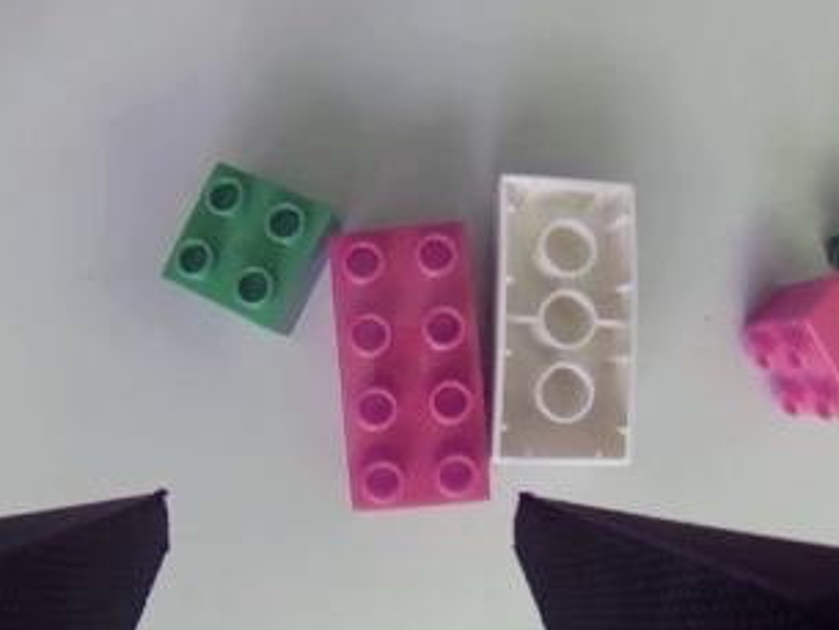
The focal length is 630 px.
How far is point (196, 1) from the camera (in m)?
0.166
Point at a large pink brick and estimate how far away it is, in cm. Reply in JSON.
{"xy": [402, 268], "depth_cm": 13.8}
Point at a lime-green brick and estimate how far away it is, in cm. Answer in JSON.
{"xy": [248, 254], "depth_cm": 14.2}
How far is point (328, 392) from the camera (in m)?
0.157
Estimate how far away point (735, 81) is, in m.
0.147
